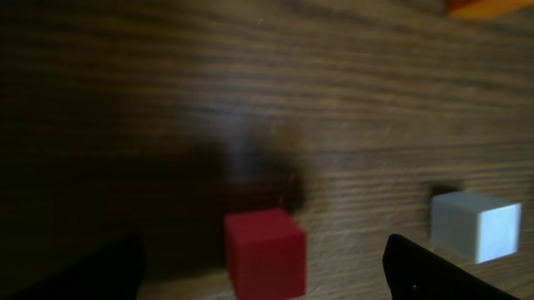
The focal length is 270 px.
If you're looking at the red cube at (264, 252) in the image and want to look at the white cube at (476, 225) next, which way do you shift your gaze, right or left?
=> right
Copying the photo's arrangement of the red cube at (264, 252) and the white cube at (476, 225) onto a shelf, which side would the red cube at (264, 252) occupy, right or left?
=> left
